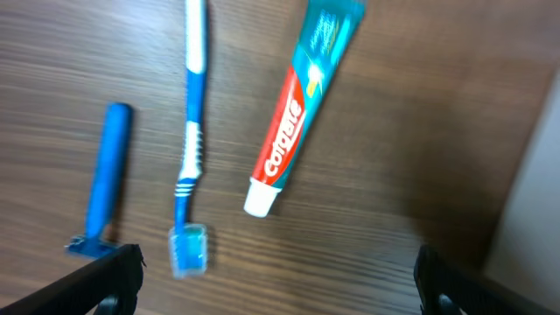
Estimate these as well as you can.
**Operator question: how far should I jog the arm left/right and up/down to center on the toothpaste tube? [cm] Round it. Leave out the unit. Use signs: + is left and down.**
(-3, -7)

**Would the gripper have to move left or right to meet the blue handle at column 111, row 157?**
left

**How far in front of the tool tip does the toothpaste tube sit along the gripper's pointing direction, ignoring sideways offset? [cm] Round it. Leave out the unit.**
12

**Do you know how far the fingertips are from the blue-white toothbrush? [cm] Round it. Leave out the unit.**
12

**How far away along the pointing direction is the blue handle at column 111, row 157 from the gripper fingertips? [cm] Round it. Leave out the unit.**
9

